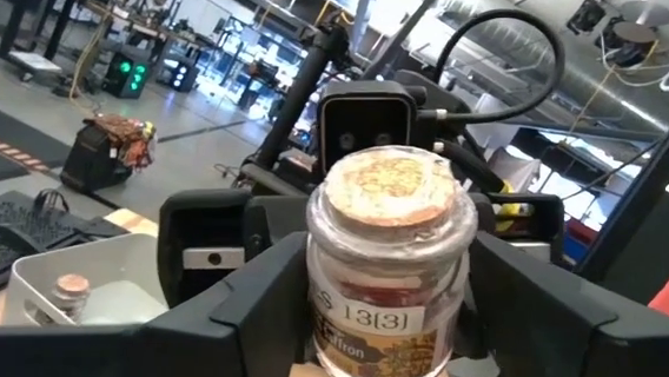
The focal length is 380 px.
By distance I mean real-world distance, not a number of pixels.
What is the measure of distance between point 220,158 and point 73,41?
1.868 m

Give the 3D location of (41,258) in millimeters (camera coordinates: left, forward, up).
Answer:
(315, 419, -76)

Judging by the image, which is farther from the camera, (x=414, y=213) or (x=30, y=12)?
(x=30, y=12)

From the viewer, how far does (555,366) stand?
6.5 centimetres

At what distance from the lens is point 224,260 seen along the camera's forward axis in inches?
7.06

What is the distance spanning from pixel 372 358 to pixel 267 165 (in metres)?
0.926

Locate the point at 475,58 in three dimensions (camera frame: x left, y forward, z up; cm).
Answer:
(-167.0, 444.0, 154.3)

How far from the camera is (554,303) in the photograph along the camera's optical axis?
0.064m

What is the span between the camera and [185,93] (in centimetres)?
485.1

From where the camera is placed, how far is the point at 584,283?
7.1 centimetres

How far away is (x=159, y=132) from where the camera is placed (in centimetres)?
372.9

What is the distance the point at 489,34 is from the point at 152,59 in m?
3.788

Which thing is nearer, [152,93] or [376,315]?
[376,315]

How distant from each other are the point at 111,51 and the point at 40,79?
0.710 metres

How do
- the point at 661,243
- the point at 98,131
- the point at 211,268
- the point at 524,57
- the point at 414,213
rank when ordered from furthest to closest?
the point at 524,57 → the point at 98,131 → the point at 661,243 → the point at 211,268 → the point at 414,213

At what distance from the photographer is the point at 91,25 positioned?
12.877 ft

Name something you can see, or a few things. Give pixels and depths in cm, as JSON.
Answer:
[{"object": "tan-lidded jar", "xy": [74, 289], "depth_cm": 42.6}]

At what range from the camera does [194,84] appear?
4819mm
